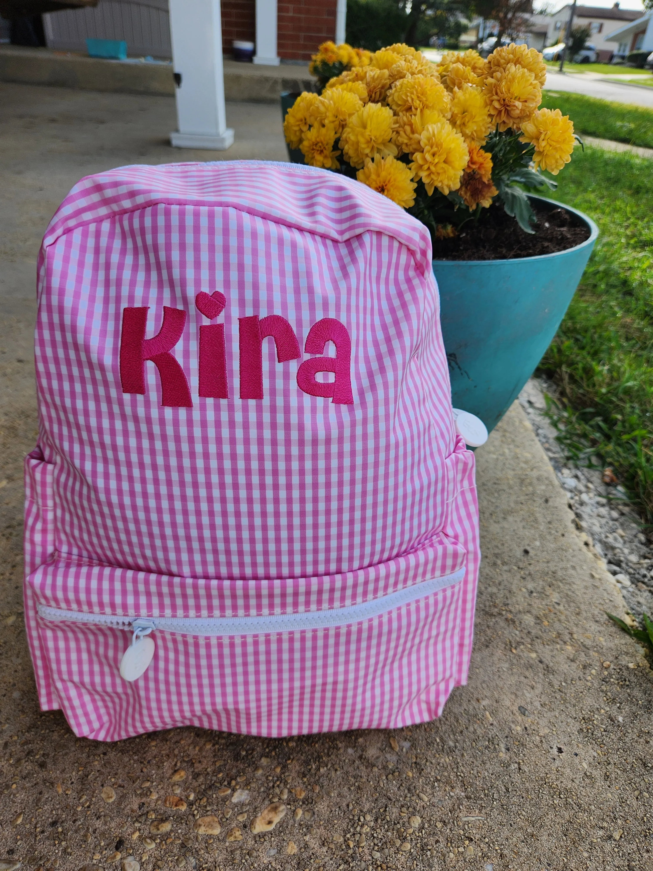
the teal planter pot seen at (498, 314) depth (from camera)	0.803 meters
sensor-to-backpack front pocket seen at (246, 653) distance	0.589 meters
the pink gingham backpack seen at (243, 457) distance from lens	0.555 meters
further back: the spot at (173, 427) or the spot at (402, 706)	the spot at (402, 706)
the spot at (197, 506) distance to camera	0.560 meters
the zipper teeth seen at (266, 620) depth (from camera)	0.583 meters
